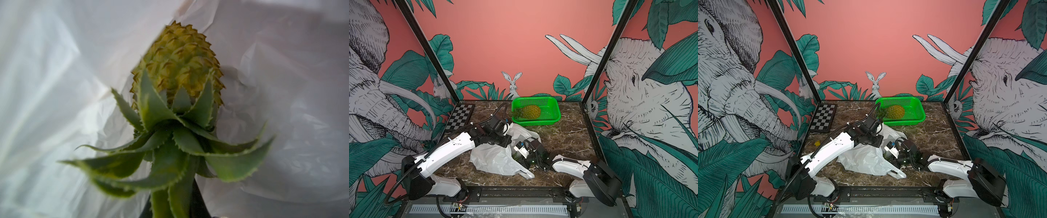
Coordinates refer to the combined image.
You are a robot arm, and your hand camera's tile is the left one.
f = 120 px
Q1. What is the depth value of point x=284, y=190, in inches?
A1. 4.9in

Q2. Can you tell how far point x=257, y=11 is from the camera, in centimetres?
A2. 21.1cm

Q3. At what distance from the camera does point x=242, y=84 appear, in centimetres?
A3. 18.3cm

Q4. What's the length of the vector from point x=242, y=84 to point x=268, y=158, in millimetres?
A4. 97mm

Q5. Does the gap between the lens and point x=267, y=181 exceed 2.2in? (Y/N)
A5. Y

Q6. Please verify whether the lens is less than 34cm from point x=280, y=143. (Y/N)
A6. Y

